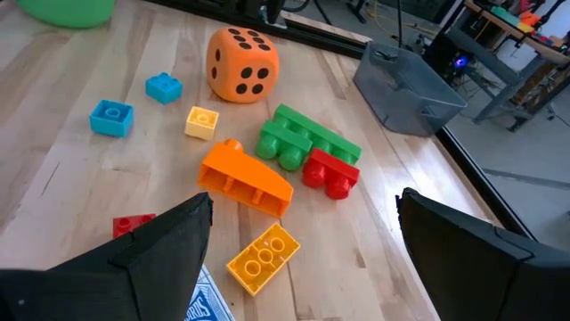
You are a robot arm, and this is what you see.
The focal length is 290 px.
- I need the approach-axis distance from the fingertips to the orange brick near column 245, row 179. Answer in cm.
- 16.3 centimeters
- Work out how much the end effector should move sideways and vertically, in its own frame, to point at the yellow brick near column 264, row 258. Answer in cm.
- 2.7 centimeters to the left, 11.2 centimeters down
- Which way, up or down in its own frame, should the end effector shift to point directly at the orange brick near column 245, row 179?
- Down
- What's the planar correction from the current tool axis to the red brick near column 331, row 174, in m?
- 0.046 meters to the right, 0.083 meters down
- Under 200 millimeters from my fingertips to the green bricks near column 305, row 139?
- Nope
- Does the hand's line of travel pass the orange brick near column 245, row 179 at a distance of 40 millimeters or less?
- Nope
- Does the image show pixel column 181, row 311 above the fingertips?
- Nope
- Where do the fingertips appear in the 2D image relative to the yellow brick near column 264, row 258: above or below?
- Above
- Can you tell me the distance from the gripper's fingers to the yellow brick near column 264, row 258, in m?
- 0.157 meters
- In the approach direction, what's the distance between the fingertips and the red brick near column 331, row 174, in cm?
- 22.0 centimeters
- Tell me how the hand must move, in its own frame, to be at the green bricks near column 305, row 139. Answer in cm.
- 1.7 centimeters to the right, 4.9 centimeters down, 24.8 centimeters forward
